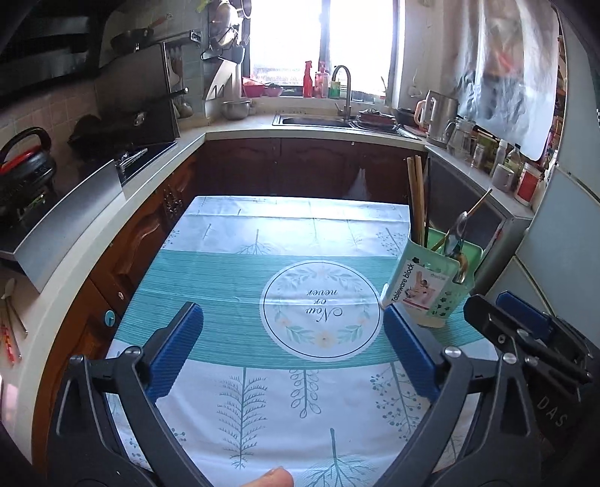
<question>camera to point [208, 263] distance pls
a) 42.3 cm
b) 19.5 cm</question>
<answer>a) 42.3 cm</answer>
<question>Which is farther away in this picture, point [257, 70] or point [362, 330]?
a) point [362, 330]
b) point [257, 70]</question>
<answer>b) point [257, 70]</answer>
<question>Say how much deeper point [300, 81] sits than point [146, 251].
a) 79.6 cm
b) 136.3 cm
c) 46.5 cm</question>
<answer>a) 79.6 cm</answer>
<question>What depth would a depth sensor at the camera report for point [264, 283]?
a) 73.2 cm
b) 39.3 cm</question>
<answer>b) 39.3 cm</answer>
